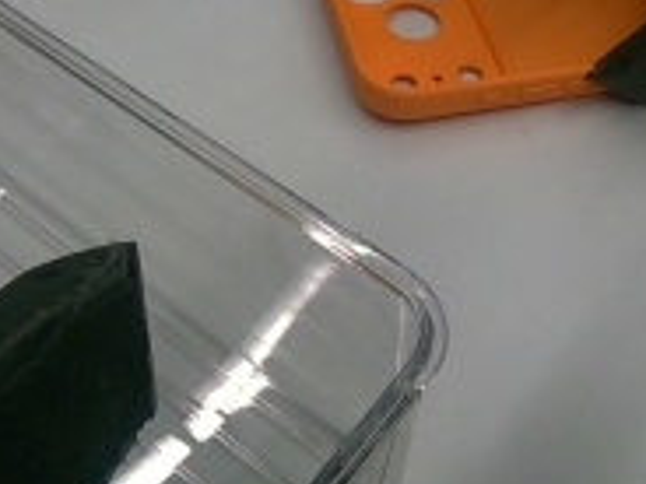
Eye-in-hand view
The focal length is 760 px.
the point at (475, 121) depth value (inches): 8
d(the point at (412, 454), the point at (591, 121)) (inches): 4
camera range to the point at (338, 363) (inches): 7
